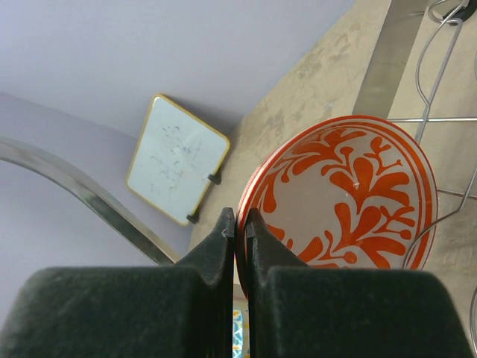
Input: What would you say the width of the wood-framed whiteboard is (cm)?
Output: Approx. 21cm
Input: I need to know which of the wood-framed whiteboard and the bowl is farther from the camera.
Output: The wood-framed whiteboard
